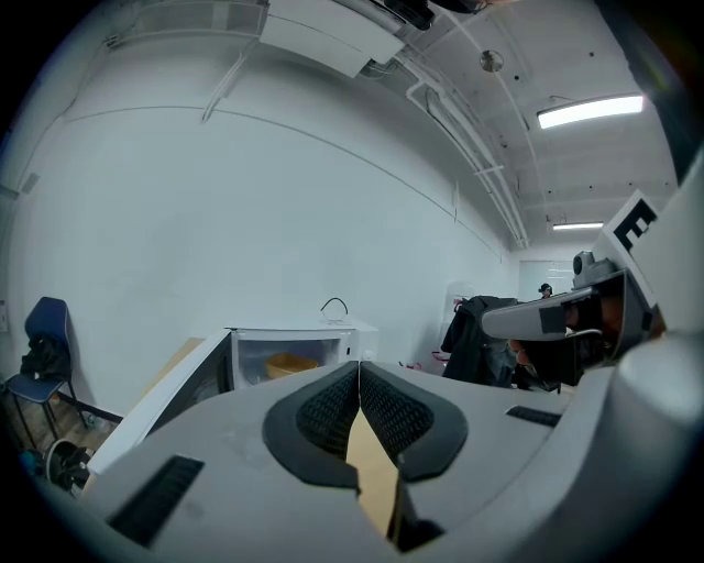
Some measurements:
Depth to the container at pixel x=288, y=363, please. It's 52.7 centimetres away.
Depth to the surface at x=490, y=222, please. It's 254.0 centimetres away.
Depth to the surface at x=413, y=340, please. It's 145.8 centimetres away.
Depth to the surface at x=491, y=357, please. It's 57.2 centimetres away.
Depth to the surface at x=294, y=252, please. It's 90.1 centimetres away.
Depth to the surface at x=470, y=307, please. It's 76.0 centimetres away.
